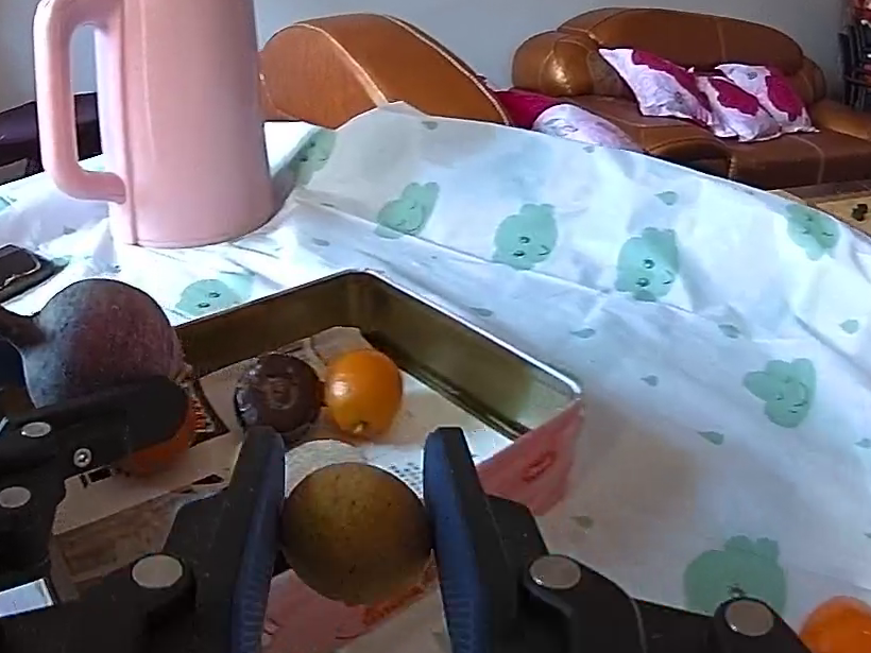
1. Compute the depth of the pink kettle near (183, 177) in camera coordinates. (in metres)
I'd say 0.467 metres.
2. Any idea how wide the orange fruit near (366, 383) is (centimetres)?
About 3.3 centimetres across.
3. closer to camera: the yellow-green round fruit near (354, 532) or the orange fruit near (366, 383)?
The yellow-green round fruit, by the look of it.
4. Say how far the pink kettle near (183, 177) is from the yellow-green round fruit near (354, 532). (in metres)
It comes to 0.403 metres.
